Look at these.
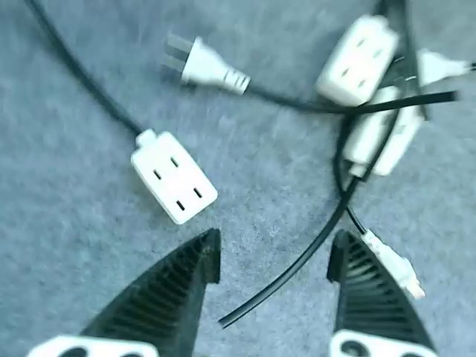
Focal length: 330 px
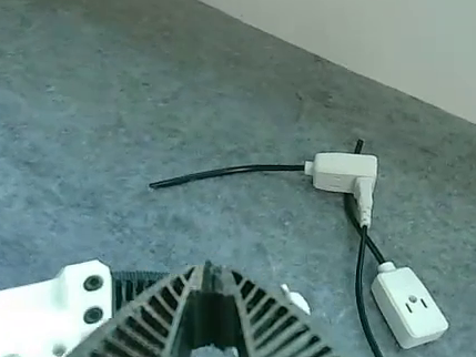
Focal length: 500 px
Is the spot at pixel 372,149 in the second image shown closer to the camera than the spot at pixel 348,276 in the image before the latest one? no
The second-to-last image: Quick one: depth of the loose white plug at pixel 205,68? around 20.0 centimetres
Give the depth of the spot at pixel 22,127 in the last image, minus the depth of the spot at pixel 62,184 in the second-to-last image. 23.2 centimetres
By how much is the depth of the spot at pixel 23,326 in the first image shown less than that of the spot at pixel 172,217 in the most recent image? 17.7 centimetres
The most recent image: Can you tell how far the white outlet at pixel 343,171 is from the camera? around 38.6 centimetres
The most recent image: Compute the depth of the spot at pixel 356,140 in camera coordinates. around 44.8 centimetres
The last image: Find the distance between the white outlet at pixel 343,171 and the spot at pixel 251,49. around 21.1 centimetres
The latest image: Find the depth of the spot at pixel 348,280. around 35.2 centimetres
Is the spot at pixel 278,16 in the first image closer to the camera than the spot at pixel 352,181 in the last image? yes
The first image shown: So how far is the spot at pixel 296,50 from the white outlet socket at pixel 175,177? around 11.2 centimetres
